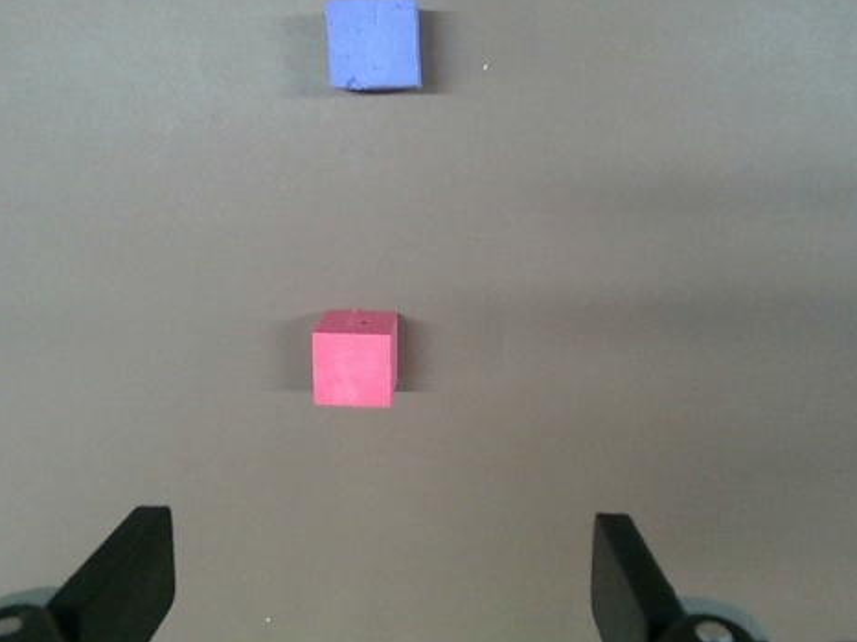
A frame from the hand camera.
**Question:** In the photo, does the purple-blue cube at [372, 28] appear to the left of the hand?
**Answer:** yes

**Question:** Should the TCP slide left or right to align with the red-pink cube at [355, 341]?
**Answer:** left

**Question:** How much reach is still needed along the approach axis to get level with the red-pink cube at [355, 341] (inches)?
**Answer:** 14.8

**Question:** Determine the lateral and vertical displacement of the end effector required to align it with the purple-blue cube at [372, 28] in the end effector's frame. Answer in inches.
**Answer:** left: 1.1; up: 8.2

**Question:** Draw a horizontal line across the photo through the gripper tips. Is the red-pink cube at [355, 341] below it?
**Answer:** no

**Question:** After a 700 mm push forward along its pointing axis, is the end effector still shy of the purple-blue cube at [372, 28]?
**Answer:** no

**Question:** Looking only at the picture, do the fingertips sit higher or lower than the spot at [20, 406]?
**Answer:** lower

